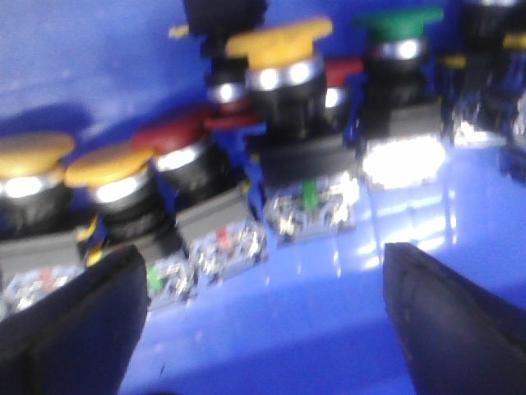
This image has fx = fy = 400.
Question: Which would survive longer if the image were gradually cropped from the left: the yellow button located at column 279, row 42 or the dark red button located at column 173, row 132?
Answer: the yellow button

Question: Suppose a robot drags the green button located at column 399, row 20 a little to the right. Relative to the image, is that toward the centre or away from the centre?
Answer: away from the centre

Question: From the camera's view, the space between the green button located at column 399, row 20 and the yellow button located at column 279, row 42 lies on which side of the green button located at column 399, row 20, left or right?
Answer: left

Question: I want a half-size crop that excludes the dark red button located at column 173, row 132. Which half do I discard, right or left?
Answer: left

